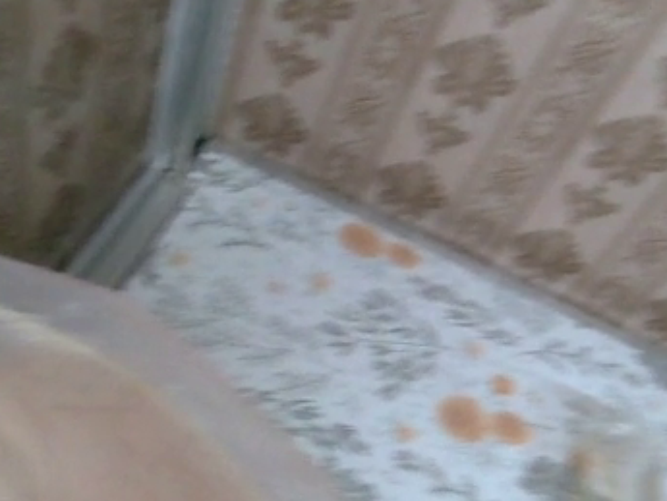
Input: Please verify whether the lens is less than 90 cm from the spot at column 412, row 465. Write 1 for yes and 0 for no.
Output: 1
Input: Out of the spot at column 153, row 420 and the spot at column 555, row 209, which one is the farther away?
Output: the spot at column 555, row 209
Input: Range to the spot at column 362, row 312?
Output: about 61.9 cm
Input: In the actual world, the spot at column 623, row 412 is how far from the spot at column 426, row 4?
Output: about 37.5 cm
